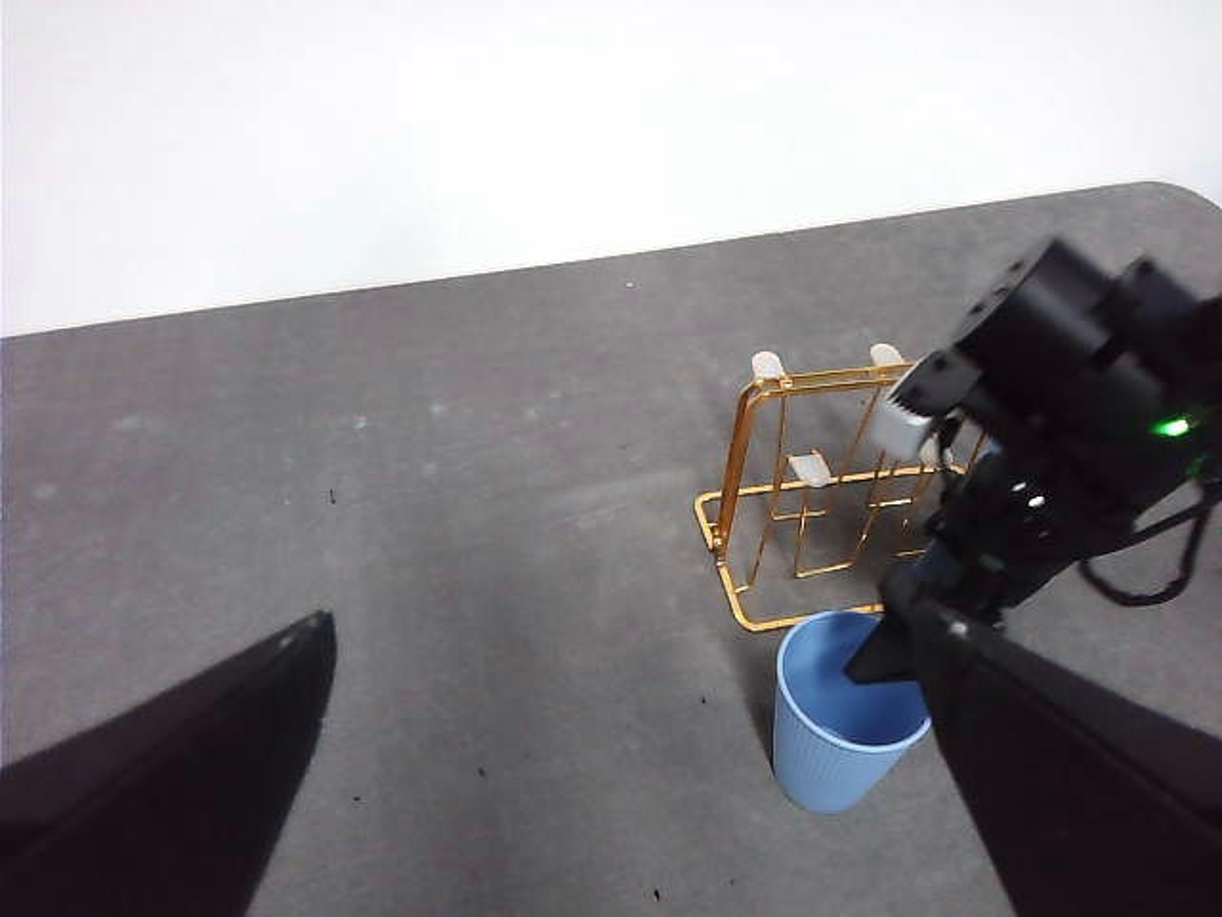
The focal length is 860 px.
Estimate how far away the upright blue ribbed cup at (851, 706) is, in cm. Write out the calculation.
Real span ≈ 11.3 cm
Endpoints: (851, 610), (851, 807)
Span in the image = 807 - 610 = 197 px
Depth = focal length · real span / span in the image = 860 · 11.3 / 197 = 49.3 cm
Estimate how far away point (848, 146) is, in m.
0.893
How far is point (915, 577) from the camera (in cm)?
46.0
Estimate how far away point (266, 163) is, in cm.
74.7
